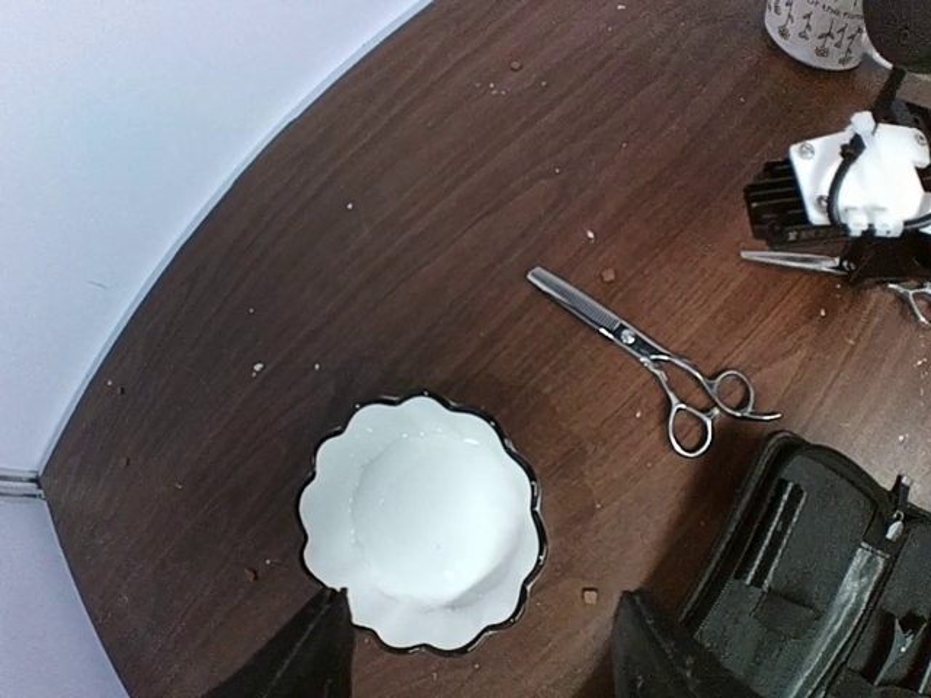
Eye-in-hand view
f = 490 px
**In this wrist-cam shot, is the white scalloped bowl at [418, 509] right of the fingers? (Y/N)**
N.

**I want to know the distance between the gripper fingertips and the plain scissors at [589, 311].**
roughly 0.213 m

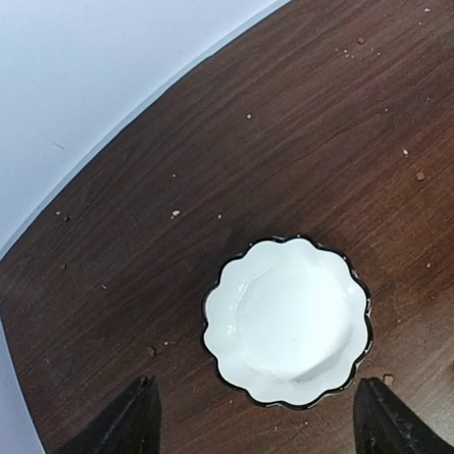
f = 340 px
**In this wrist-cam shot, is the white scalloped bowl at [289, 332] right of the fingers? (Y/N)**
Y.

